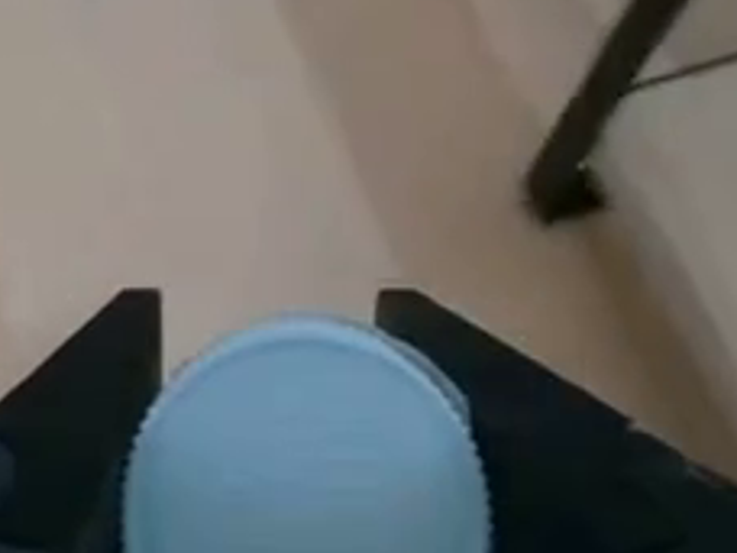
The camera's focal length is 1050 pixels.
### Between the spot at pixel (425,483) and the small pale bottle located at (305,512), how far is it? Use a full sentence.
The actual distance between the small pale bottle located at (305,512) and the spot at pixel (425,483) is close to 9 mm.

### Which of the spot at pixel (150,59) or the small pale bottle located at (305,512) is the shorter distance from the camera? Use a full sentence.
Comparing the spot at pixel (150,59) and the small pale bottle located at (305,512), the smaller distance from the camera belongs to the small pale bottle located at (305,512).

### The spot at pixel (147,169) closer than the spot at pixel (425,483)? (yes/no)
no

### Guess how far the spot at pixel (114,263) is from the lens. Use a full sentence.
The distance between the lens and the spot at pixel (114,263) is 254 mm.

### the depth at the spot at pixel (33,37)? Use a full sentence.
The camera sees the spot at pixel (33,37) at a depth of 273 mm.

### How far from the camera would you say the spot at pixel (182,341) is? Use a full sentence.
The camera sees the spot at pixel (182,341) at a depth of 249 mm.

